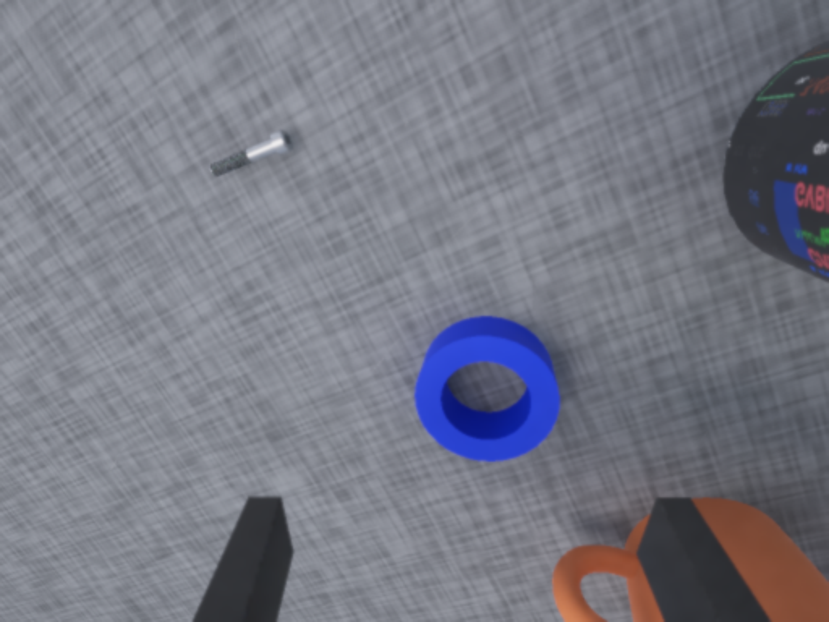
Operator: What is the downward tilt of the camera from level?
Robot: 67 degrees
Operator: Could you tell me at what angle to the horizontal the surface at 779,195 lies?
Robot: 90 degrees
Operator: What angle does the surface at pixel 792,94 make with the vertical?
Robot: 0 degrees
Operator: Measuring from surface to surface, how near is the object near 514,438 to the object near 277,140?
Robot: 8.4cm
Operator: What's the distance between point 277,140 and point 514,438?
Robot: 13.3cm
